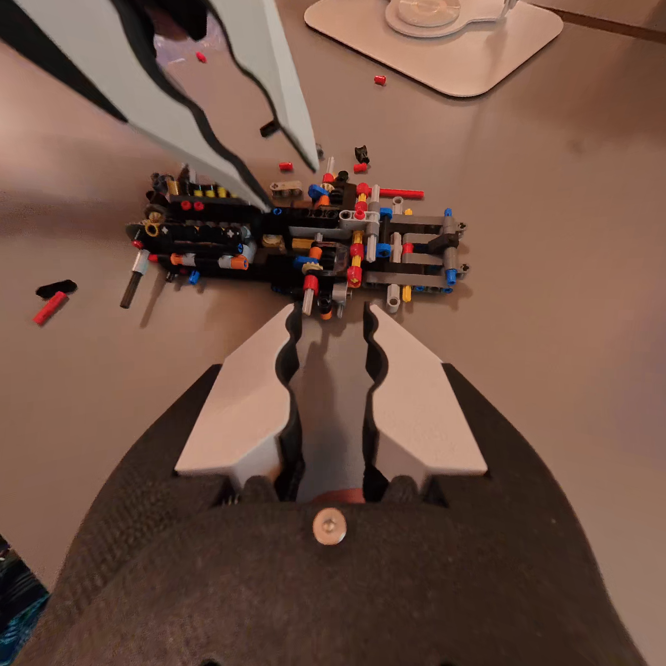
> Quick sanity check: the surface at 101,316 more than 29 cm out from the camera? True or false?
false
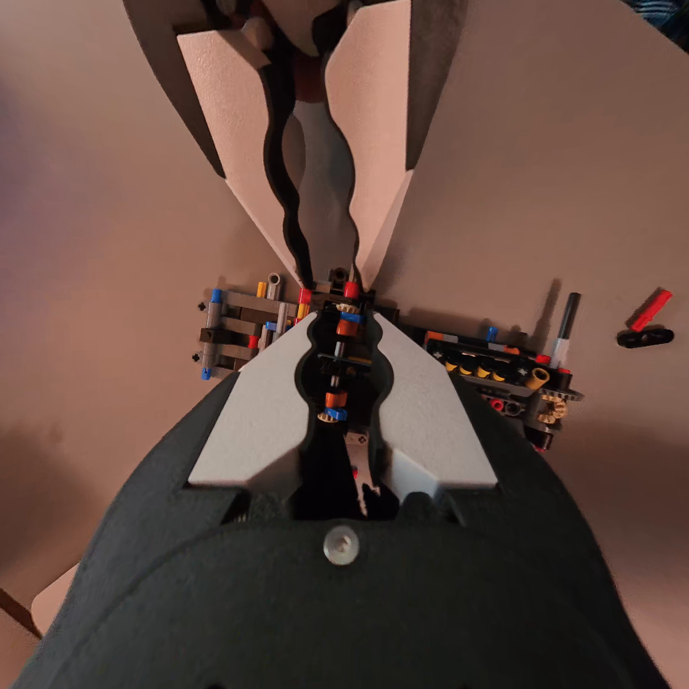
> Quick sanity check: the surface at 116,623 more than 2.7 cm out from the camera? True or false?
true
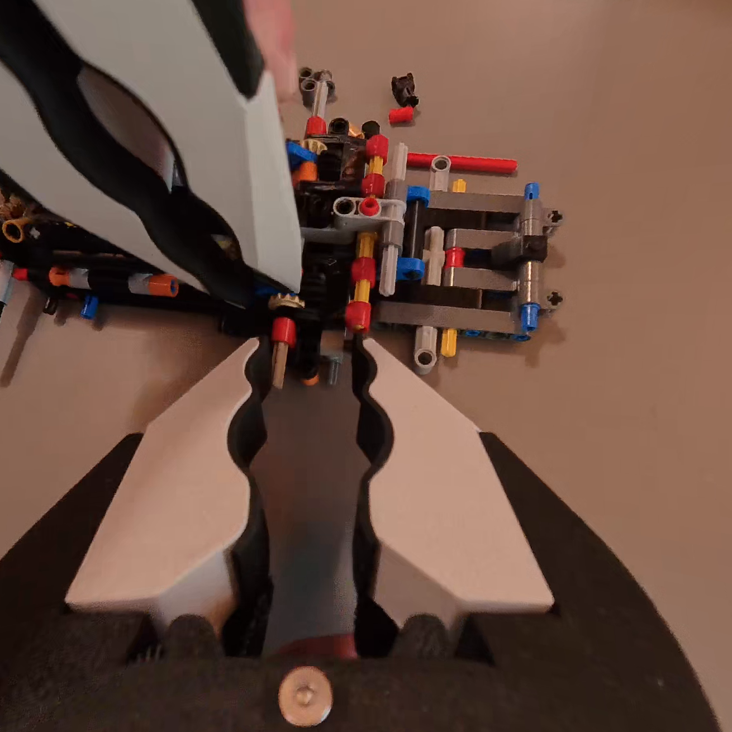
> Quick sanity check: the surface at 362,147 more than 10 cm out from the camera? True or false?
true
